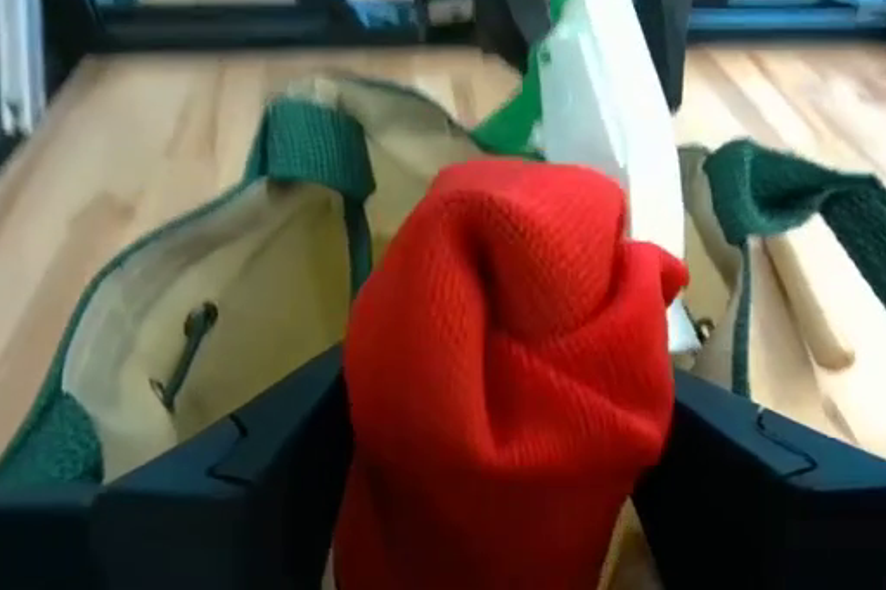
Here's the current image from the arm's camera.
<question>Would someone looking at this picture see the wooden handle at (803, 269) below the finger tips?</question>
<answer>No.</answer>
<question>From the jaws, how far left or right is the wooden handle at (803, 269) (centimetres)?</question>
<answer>18.1 cm to the right.</answer>
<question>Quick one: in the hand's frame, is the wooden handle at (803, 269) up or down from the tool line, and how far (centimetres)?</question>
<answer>4.5 cm down.</answer>
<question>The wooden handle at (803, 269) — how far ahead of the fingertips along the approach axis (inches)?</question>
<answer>7.0 in.</answer>
